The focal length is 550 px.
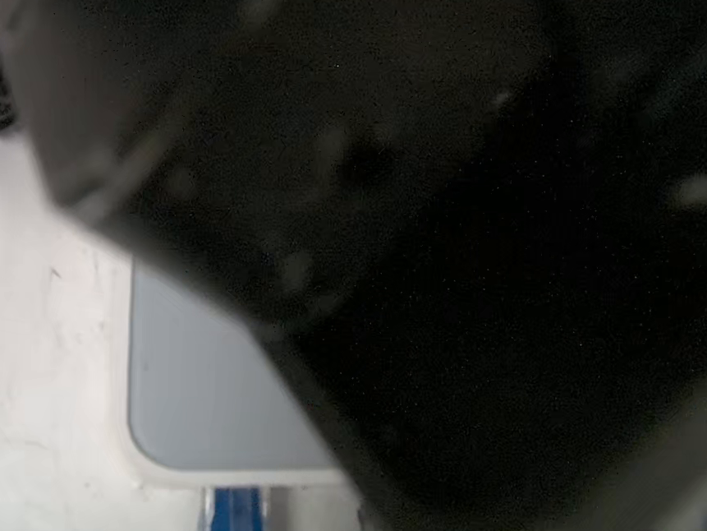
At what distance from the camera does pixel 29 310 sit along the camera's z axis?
3.96 inches

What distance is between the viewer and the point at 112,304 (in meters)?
0.109

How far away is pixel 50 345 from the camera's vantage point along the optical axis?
10.0 centimetres

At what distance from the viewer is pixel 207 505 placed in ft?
0.295

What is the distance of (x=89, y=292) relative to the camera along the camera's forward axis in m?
0.107

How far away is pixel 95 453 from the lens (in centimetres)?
9.6

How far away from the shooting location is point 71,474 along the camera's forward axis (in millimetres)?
92

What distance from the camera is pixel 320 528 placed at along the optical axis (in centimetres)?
10.9
